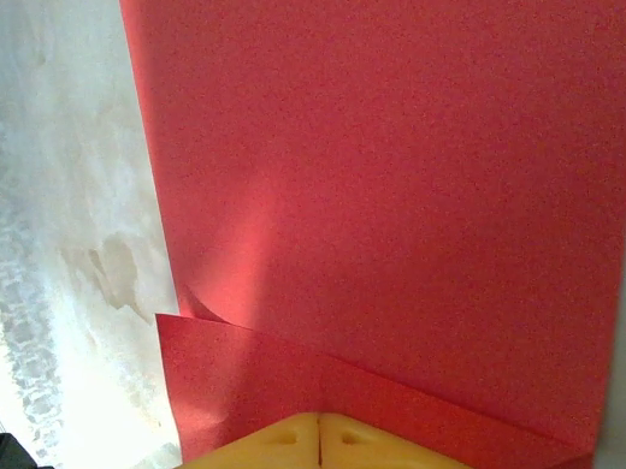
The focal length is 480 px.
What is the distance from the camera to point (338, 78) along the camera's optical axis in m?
0.071

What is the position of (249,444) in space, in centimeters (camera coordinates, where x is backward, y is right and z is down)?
(-7.5, -1.0, 3.4)

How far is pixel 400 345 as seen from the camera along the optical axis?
0.237 ft

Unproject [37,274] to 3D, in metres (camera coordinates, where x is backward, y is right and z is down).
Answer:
(-0.239, -0.140, 0.021)

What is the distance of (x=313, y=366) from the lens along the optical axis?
8.9 cm

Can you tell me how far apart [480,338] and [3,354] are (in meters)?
0.457

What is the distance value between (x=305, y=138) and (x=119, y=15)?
0.226 feet

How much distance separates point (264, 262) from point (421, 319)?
3.7 cm

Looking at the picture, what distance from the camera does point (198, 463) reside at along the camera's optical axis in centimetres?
6.9

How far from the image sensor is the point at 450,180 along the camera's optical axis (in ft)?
0.199

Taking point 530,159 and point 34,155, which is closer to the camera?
point 530,159

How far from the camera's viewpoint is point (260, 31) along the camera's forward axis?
81 millimetres

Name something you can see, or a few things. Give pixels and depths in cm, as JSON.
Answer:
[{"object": "sheet", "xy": [412, 183], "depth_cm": 6.5}]

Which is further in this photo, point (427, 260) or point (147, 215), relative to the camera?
point (147, 215)

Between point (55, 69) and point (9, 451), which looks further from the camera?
point (55, 69)

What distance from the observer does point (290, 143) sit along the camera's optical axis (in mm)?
81

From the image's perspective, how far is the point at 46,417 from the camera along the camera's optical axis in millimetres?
322
